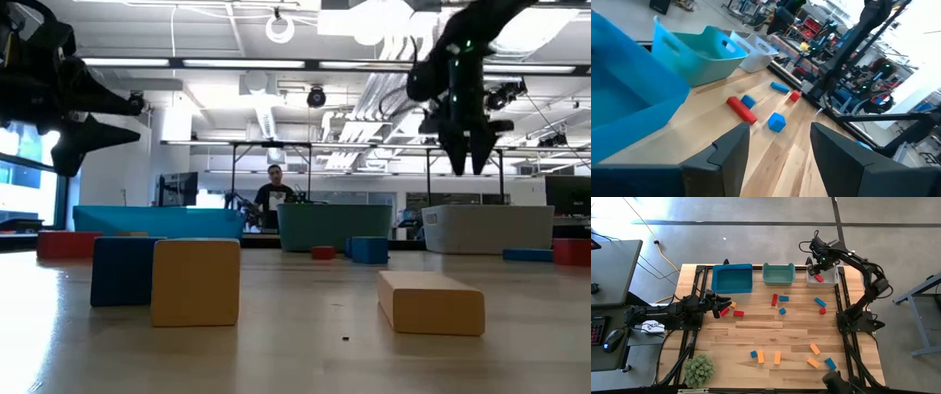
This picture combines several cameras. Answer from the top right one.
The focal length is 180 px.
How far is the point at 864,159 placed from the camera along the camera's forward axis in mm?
64

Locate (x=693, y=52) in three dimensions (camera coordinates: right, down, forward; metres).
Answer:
(-0.126, -0.081, 0.302)

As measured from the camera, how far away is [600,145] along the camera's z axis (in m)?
0.158

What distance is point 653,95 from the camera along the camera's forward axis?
264 millimetres

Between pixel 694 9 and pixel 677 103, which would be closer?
pixel 677 103

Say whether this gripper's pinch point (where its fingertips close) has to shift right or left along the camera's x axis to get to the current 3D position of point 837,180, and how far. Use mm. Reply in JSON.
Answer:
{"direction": "right", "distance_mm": 20}

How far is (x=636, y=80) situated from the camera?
266 millimetres

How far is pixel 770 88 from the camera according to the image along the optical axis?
0.604m

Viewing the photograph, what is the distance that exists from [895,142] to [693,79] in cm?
74.2

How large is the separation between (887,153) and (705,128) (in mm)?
712

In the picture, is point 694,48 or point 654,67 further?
point 694,48

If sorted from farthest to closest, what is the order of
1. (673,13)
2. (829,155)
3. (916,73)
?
(916,73), (673,13), (829,155)

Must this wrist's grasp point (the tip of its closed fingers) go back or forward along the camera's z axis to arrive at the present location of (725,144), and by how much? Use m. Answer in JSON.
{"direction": "back", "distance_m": 0.036}

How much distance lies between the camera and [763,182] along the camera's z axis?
279 mm

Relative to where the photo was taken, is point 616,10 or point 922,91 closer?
point 616,10

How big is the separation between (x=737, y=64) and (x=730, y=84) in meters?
0.056

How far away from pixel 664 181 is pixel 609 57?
0.329 metres

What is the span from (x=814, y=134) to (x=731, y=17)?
229.52 inches

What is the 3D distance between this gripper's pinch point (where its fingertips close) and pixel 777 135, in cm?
30.1

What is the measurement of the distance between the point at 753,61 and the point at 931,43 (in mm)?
4620

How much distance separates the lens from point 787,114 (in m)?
0.523

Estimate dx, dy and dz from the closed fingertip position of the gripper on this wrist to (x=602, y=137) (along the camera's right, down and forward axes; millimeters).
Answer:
(-151, 13, 41)

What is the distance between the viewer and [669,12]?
298.4 cm

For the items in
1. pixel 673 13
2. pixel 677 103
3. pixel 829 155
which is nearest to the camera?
pixel 829 155

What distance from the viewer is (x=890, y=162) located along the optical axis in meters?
0.062

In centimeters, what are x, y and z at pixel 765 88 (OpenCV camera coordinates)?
(-0.5, -3.8, 57.7)

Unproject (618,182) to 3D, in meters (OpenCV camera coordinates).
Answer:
(-0.029, 0.016, 0.034)
